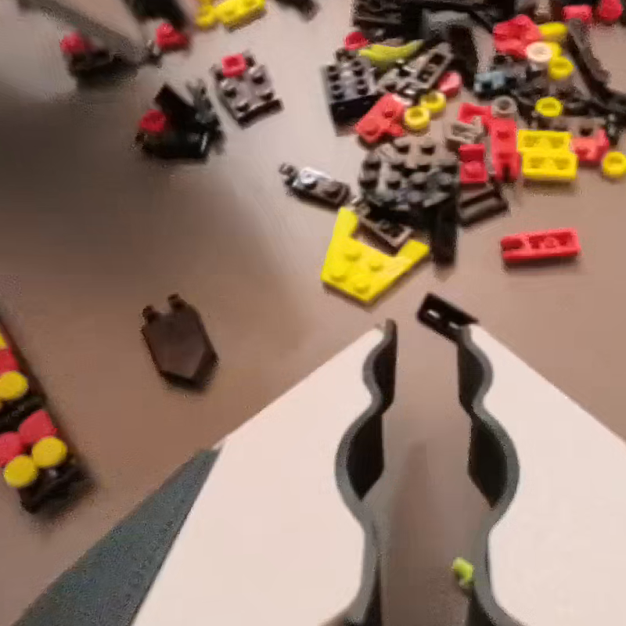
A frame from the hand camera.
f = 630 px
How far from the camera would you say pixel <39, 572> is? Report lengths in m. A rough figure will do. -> 0.17 metres
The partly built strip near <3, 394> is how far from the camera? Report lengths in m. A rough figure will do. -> 0.19 metres
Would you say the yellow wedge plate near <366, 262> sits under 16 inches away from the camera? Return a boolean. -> true
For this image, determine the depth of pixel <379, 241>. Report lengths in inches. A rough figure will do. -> 8 inches
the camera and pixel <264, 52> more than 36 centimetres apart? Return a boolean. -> false
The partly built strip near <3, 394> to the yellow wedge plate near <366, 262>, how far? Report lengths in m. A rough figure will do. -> 0.11 metres
